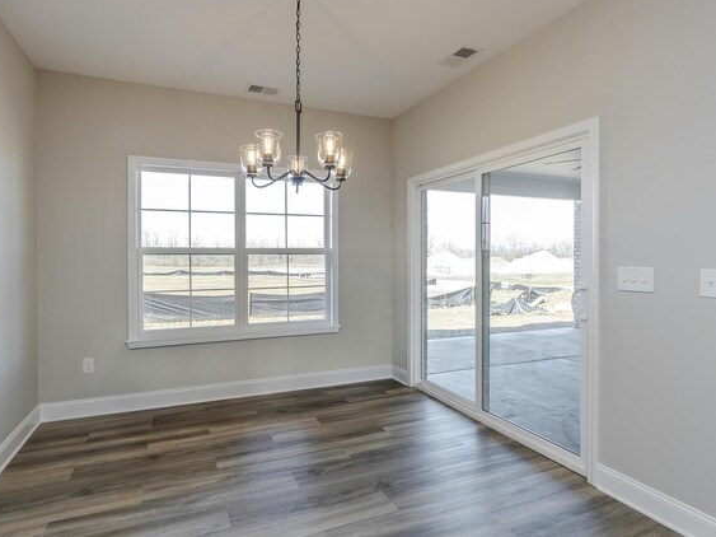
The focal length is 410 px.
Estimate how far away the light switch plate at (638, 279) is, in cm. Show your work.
Edge pixels: (617, 279), (654, 279)
Real size ≈ 20.4 cm
Size in pixels = 654 - 617 = 37 px
Distance = focal length · real size / size in pixels = 410 · 20.4 / 37 = 226.1 cm
